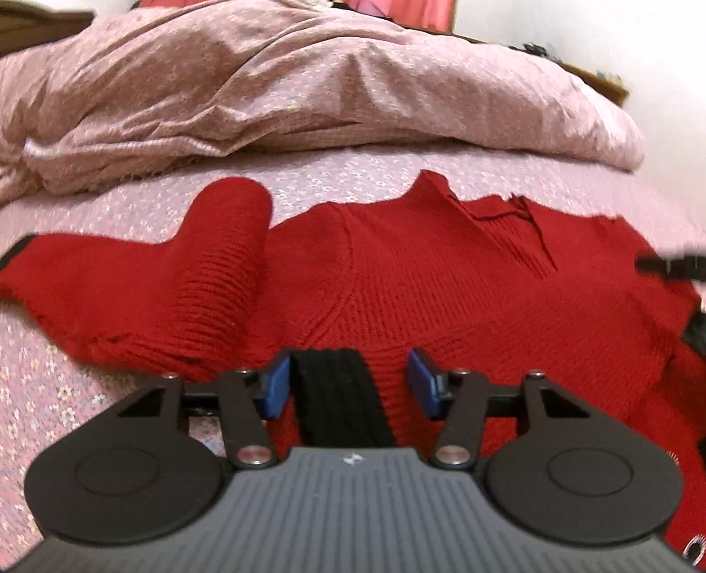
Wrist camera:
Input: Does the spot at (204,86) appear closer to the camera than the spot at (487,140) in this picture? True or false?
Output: true
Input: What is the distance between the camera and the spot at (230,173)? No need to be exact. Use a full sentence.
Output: Along the camera's viewing axis, the spot at (230,173) is 37 cm out.
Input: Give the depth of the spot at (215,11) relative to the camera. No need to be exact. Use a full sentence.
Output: From the lens, the spot at (215,11) is about 30 cm away.
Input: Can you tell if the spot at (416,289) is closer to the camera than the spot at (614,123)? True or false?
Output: true
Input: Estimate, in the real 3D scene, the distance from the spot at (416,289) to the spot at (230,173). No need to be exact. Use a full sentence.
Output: The actual distance between the spot at (416,289) and the spot at (230,173) is close to 27 cm.
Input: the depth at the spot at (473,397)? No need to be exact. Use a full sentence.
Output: The camera sees the spot at (473,397) at a depth of 9 cm.
